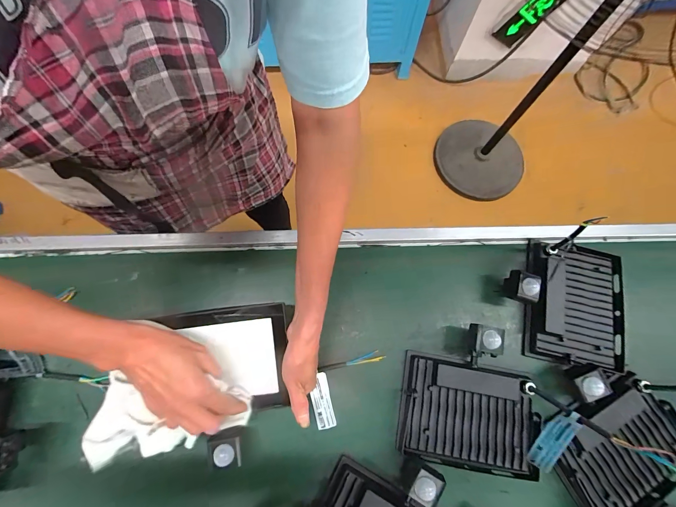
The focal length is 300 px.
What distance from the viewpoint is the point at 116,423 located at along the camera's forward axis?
35.3 cm

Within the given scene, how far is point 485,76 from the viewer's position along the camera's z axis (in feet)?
4.44

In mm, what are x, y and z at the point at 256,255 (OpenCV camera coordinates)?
(-127, 3, 466)

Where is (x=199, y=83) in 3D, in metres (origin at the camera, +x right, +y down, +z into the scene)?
(-0.098, -0.119, 0.213)

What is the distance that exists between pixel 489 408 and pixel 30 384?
0.63 metres

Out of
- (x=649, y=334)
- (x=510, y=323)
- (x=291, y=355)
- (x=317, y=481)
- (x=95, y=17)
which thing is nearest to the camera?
(x=95, y=17)

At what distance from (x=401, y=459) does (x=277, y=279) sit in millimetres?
297

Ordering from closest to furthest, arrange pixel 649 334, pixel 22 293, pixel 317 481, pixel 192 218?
pixel 22 293 < pixel 317 481 < pixel 192 218 < pixel 649 334

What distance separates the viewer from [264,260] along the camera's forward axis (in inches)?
18.18

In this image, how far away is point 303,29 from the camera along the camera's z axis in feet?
0.67

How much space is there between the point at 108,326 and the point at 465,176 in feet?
4.59

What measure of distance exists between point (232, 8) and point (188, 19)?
27mm

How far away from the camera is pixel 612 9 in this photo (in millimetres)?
716

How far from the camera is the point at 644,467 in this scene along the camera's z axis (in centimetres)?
40.1

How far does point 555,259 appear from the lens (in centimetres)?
44.3

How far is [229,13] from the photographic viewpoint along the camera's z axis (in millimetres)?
182

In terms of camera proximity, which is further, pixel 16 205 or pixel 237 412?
pixel 16 205

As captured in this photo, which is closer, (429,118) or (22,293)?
(22,293)

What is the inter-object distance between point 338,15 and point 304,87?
0.186 ft

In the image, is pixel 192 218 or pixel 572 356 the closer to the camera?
pixel 572 356

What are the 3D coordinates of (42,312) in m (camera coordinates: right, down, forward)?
(-0.255, 0.051, 0.260)

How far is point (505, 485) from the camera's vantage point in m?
0.40

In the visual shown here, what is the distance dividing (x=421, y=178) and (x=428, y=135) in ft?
0.71
